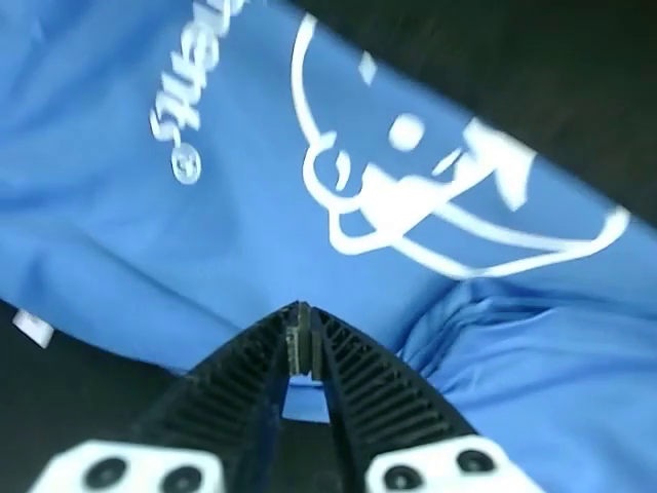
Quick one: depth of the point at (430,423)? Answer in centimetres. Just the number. 8.7
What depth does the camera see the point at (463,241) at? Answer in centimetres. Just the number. 18.5
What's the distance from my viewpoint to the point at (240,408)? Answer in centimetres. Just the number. 9.0
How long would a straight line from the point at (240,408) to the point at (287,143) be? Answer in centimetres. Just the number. 11.9
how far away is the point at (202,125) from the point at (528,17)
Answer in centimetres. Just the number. 13.0
